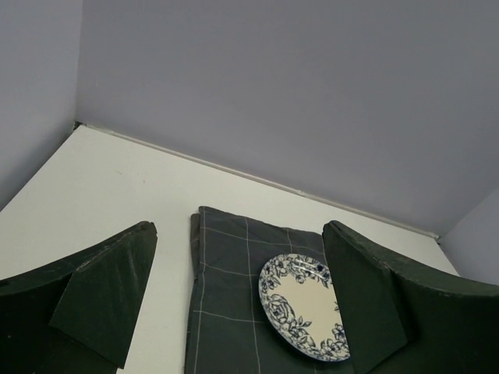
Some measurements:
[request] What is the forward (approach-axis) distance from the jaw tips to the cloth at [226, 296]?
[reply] 10.3 cm from the fingertips.
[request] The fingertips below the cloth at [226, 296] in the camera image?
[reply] No.
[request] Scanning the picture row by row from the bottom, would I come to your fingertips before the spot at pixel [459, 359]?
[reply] No.
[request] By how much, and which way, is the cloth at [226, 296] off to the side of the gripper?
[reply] For the cloth at [226, 296]: 3.6 cm to the left.
